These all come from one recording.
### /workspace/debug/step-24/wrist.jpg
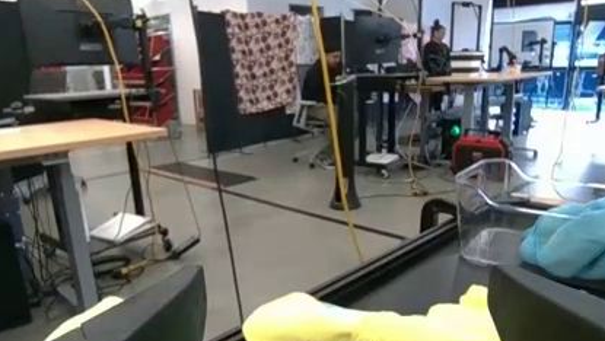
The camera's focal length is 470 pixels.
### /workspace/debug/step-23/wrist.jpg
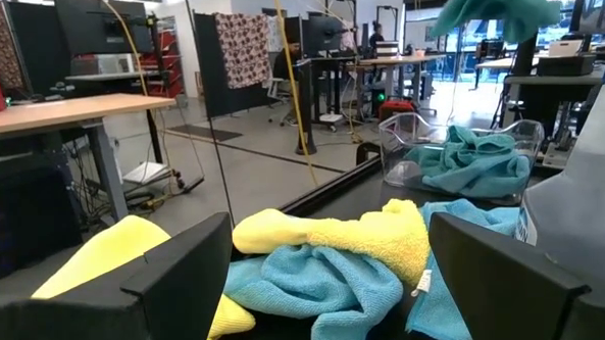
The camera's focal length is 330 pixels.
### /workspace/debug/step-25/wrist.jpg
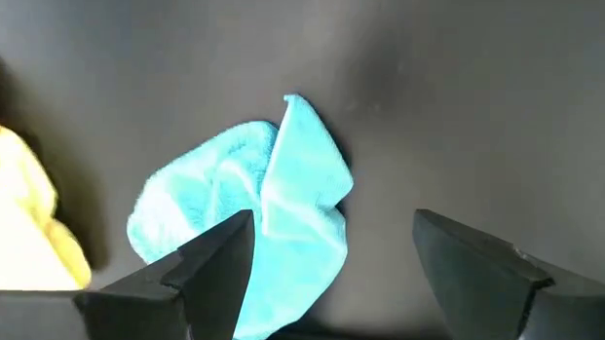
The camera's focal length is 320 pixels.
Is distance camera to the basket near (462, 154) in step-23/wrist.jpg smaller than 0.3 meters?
no

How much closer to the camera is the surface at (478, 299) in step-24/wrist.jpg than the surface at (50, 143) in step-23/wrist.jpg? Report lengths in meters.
1.76

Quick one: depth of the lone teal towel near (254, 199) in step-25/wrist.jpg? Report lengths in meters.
0.24

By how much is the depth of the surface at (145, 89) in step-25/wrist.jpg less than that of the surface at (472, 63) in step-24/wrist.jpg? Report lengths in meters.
4.12

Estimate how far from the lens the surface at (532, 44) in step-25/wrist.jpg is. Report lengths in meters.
0.20

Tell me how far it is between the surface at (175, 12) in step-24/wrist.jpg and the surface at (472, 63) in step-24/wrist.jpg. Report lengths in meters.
3.18

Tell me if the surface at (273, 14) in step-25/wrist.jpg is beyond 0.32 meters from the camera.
no

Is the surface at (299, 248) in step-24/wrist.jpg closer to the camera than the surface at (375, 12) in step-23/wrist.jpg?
yes

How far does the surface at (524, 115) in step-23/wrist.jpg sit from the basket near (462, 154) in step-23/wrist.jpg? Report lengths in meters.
0.74

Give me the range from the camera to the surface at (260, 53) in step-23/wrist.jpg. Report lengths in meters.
5.32

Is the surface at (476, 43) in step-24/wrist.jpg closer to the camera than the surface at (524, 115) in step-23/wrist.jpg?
no

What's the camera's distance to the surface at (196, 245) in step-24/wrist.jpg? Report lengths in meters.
2.97

